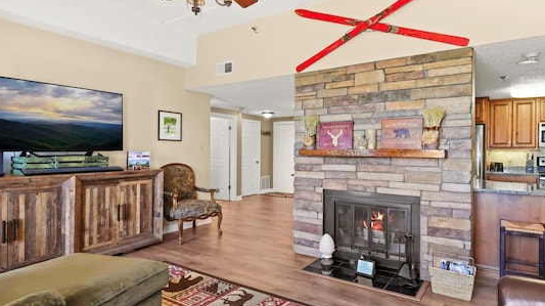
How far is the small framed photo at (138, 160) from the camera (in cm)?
413.1
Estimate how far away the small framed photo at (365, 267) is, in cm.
296.7
